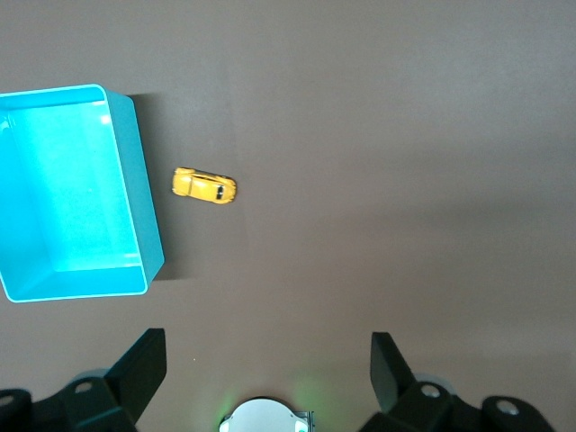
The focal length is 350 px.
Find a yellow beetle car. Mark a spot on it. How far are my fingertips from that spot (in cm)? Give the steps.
Where the fingertips would meet: at (268, 351), depth ≈ 16.4 cm
Yellow beetle car: at (194, 184), depth ≈ 58.0 cm
Ahead = object depth − fingertip depth = 58.0 − 16.4 = 41.6 cm
Right of the fingertips ≈ -14.9 cm
Down from the fingertips ≈ -12.2 cm
Distance = √(ahead² + right² + down²) = √(41.6² + (-14.9)² + (-12.2)²) = 45.8 cm
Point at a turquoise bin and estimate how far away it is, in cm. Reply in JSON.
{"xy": [81, 238], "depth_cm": 64.7}
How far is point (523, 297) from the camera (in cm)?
64.8
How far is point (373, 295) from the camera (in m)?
0.658
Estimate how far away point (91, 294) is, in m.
0.573
